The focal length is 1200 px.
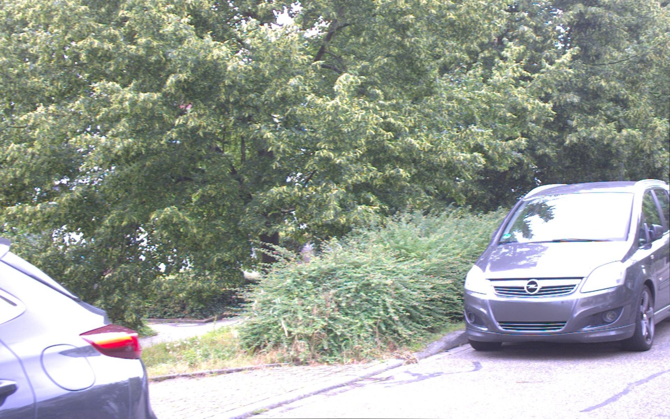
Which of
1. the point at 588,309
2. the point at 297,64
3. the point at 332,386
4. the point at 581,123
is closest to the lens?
the point at 332,386

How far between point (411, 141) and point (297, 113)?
76.4 inches

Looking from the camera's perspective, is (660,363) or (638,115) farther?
(638,115)

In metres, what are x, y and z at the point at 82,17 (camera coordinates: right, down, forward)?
(-3.04, -2.26, 14.52)

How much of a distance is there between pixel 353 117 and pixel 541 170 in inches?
375

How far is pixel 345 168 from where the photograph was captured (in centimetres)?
1437

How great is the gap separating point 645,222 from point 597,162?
40.3 feet

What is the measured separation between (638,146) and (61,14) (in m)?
12.2

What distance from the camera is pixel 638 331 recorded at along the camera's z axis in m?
10.7

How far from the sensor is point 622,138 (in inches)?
890

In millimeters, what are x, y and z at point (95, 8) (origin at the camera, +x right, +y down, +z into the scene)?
(-3018, -2483, 15198)

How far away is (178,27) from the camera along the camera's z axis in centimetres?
1462

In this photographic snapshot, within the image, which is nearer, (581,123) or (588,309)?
(588,309)

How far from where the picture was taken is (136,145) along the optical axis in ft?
46.3

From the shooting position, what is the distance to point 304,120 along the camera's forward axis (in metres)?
14.7

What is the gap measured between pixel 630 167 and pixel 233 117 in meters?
11.0

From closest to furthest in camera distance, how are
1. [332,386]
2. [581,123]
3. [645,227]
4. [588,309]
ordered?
[332,386]
[588,309]
[645,227]
[581,123]

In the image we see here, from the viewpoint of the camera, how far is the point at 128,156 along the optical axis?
14.3 metres

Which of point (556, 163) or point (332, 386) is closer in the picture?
point (332, 386)

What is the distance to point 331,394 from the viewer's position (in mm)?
9567

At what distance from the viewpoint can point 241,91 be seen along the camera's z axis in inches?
564

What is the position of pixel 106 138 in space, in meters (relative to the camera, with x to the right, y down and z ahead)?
(-2.83, -0.83, 14.97)

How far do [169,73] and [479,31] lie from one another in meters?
4.05
